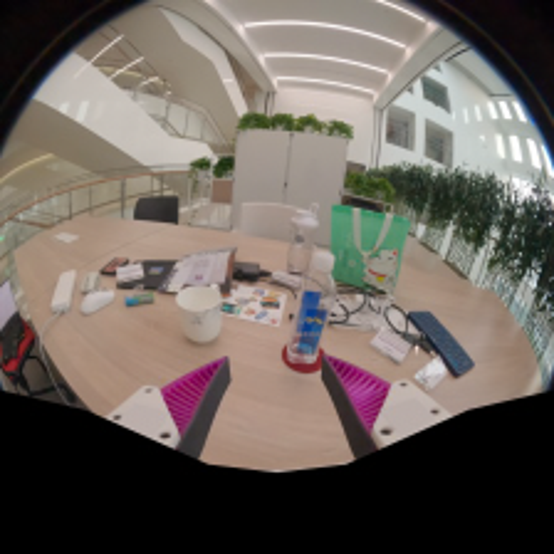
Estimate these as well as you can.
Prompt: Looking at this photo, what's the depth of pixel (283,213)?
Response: It's roughly 1.09 metres from the lens.

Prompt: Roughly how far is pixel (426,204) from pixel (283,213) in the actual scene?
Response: It's about 3.67 metres.

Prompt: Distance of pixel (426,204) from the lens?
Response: Its depth is about 3.22 metres.

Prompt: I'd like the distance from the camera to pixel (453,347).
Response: About 0.42 metres.

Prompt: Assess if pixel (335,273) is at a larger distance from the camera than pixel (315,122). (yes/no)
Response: No

